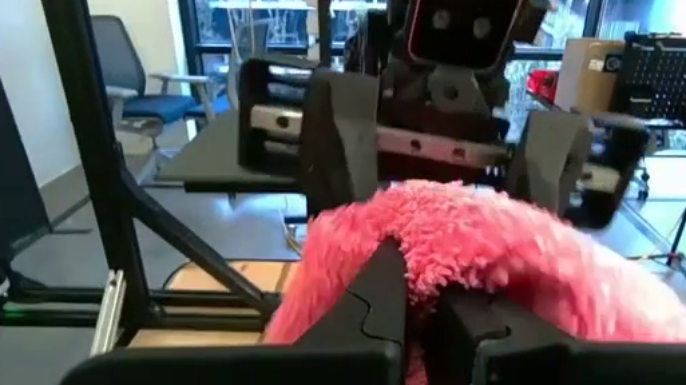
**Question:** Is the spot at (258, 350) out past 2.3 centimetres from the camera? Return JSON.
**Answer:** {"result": true}

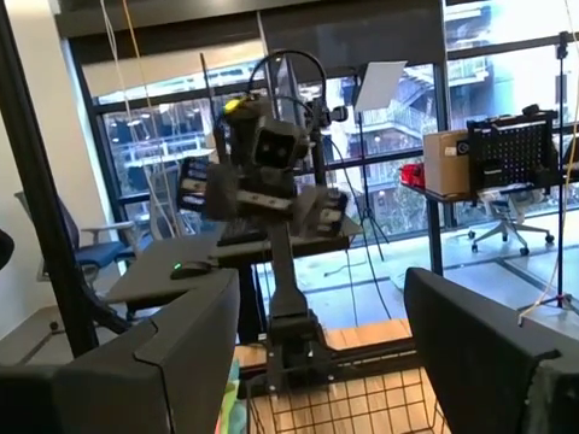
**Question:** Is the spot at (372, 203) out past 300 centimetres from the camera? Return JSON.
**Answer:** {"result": true}

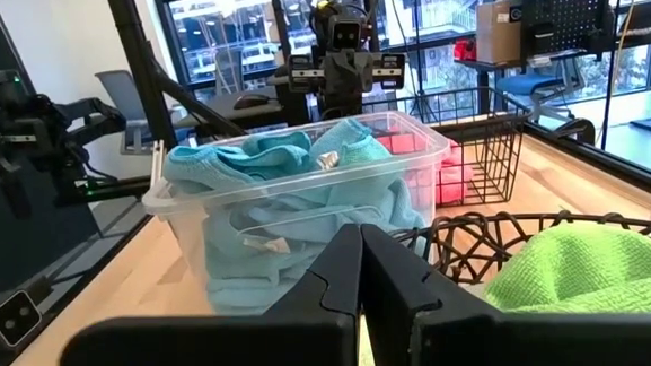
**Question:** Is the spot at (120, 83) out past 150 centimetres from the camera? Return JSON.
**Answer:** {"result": true}

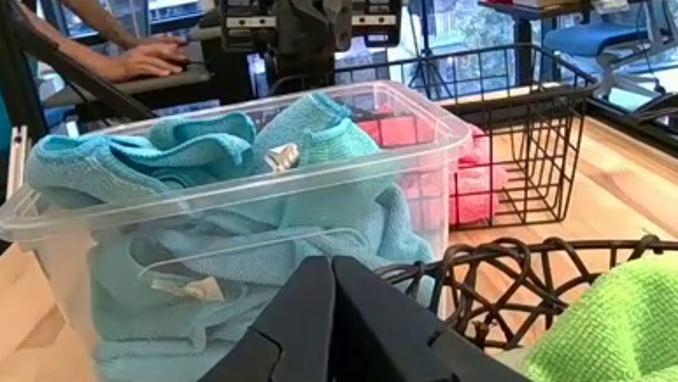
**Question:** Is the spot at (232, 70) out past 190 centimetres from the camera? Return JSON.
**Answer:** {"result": false}

